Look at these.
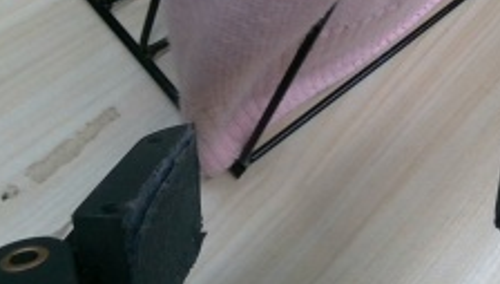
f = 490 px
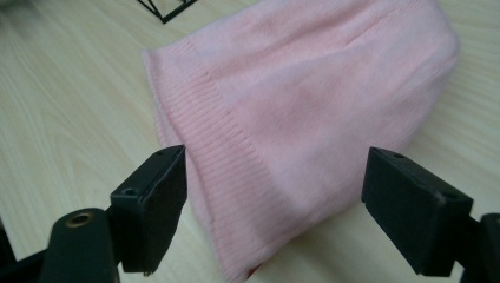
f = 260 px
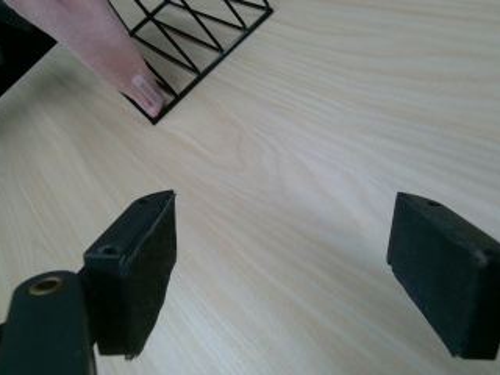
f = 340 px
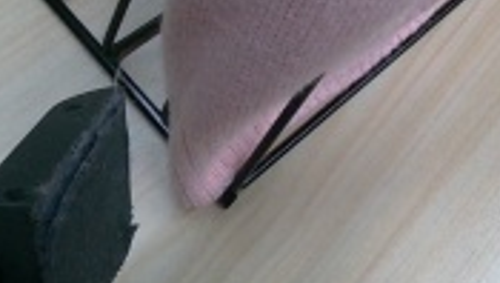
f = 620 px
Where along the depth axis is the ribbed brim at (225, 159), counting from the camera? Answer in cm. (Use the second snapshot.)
The camera is 16.6 centimeters from the ribbed brim at (225, 159).
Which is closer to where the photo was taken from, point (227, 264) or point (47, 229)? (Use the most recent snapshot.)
Pretty sure it's point (47, 229).
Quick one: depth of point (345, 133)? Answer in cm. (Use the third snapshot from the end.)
About 15.6 centimeters.
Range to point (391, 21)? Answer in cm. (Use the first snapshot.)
Roughly 20.6 centimeters.
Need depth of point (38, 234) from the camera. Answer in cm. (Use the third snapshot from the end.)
Roughly 19.5 centimeters from the viewpoint.
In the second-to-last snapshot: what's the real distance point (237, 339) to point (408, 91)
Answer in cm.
Approximately 18.4 centimeters.
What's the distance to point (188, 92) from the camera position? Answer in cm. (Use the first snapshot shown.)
I'd estimate 14.1 centimeters.
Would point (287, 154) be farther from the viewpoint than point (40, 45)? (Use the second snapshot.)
no
